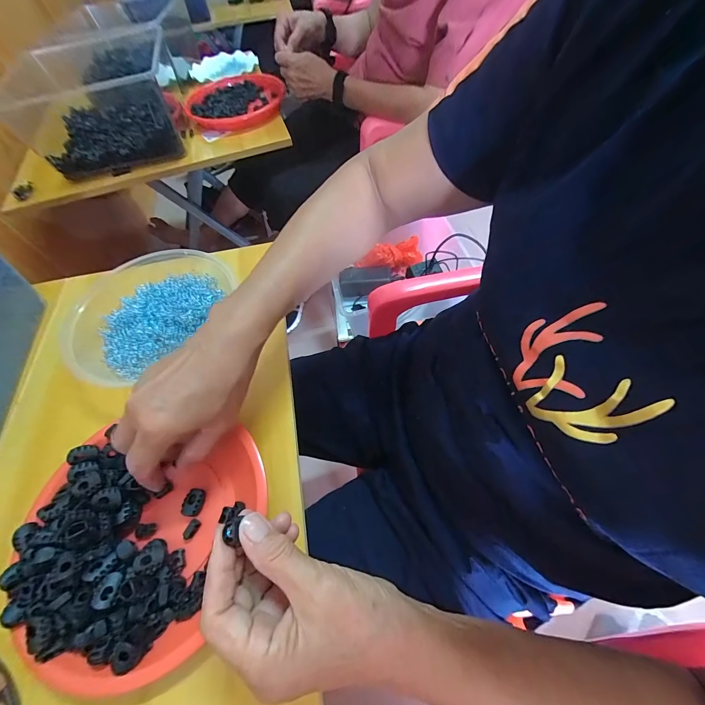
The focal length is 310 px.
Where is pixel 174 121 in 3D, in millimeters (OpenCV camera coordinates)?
(-388, -506, 680)

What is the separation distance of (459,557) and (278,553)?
0.22 metres

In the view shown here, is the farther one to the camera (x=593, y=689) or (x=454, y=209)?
(x=454, y=209)

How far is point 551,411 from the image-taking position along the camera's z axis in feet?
0.66

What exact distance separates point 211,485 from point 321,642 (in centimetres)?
16.8

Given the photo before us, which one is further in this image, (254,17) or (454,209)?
(254,17)

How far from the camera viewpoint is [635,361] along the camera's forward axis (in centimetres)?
16.9

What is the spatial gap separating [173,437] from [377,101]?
2.329ft

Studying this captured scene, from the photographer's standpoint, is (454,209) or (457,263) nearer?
(454,209)

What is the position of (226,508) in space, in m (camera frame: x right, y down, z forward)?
(-0.110, 0.136, 0.270)

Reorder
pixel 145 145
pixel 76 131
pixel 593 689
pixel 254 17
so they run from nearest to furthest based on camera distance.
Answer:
pixel 593 689 < pixel 145 145 < pixel 76 131 < pixel 254 17

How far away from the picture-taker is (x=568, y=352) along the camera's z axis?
19.7cm

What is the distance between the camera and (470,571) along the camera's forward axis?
319mm

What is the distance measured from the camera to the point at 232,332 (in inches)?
9.38

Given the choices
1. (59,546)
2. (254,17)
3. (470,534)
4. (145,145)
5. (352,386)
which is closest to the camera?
(59,546)

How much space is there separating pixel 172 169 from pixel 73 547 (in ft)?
2.30

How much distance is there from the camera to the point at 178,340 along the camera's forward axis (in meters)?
0.36

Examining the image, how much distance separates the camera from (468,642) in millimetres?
191

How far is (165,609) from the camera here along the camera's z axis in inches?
9.08

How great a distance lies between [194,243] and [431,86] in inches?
37.95

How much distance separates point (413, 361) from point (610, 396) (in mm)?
243

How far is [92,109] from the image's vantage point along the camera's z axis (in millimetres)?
743

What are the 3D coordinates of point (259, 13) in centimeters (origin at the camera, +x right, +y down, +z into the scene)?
(-35.8, -130.4, 119.7)
